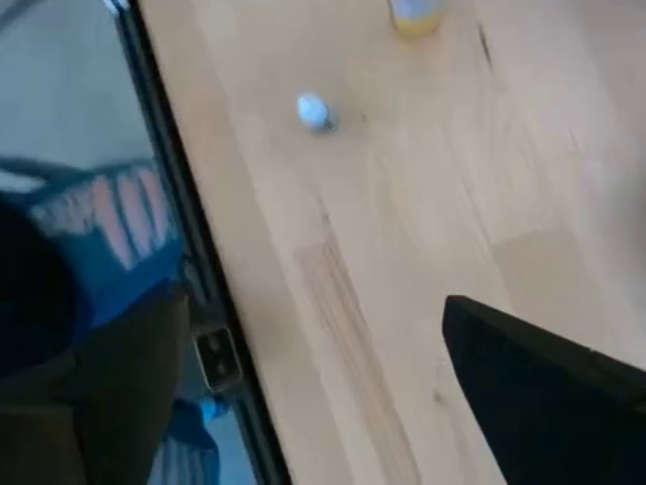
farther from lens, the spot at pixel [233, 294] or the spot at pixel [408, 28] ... the spot at pixel [233, 294]
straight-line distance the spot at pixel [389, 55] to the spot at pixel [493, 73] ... 0.069m
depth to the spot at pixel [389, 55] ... 0.311m
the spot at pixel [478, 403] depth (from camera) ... 0.096m
